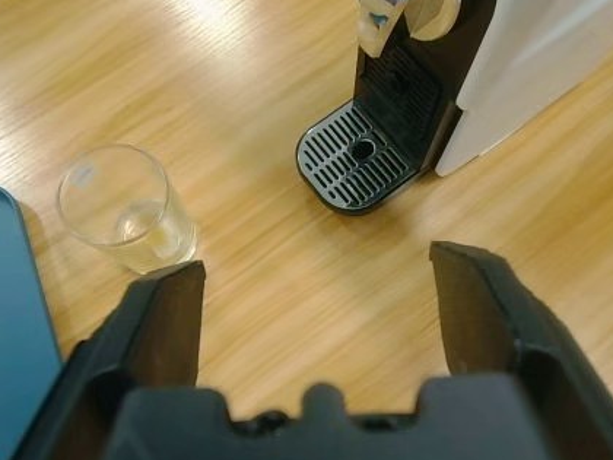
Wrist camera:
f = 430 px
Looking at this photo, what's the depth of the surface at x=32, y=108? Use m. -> 0.414 metres.
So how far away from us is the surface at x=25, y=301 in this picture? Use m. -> 0.348 metres.
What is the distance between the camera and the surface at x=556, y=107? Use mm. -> 401 millimetres.
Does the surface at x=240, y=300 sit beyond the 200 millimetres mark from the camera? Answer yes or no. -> Yes.
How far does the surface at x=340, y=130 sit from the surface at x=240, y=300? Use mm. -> 161 millimetres.
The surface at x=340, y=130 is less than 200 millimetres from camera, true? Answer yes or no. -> No.
